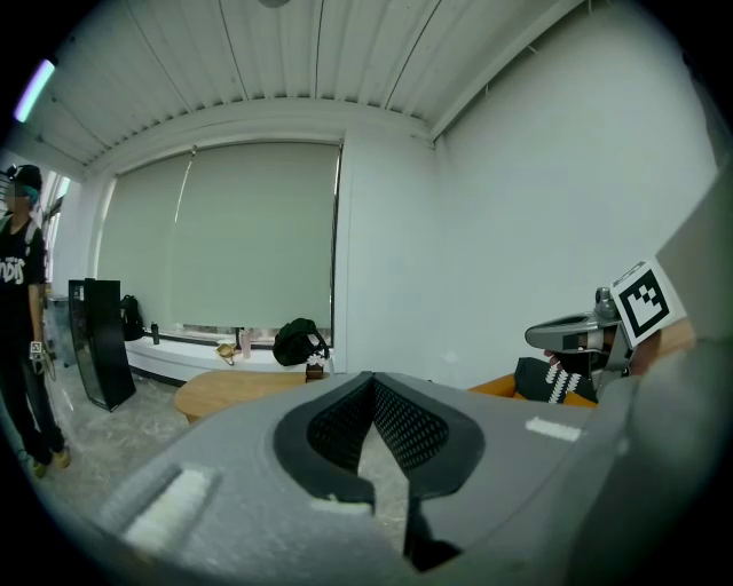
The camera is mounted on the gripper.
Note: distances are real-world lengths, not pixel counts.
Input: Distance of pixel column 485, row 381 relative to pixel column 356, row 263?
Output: Around 1.40 meters.
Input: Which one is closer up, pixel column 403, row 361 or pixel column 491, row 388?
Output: Pixel column 491, row 388.
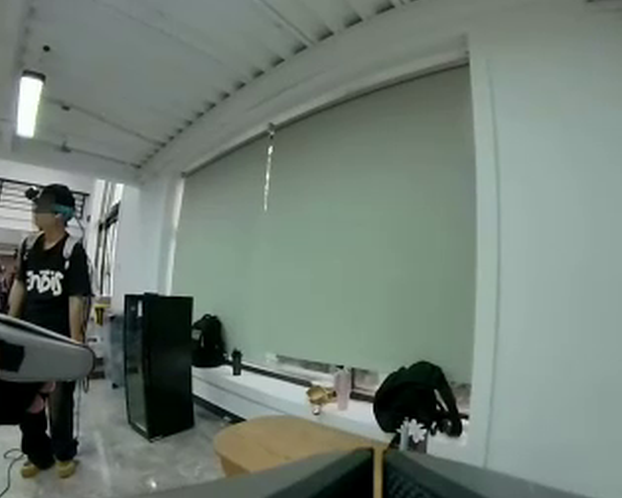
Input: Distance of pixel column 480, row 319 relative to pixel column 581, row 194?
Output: Around 0.70 meters.
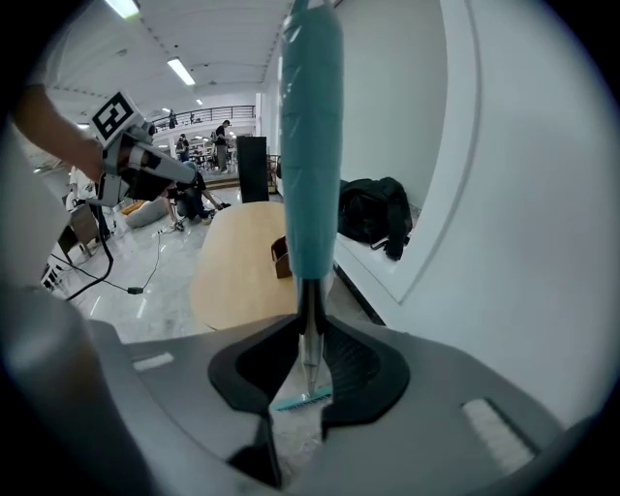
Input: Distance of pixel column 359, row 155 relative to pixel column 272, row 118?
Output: Around 3.15 meters.
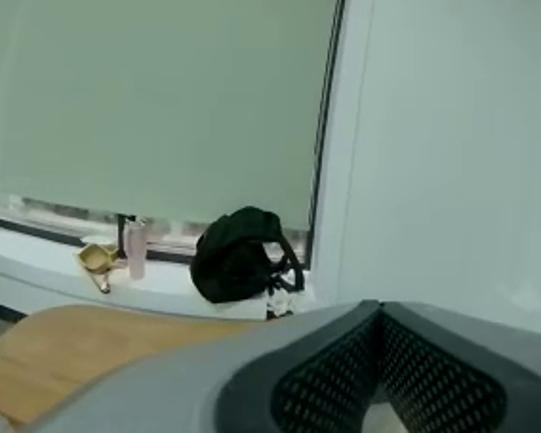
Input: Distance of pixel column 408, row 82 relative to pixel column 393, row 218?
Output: Around 0.59 meters.
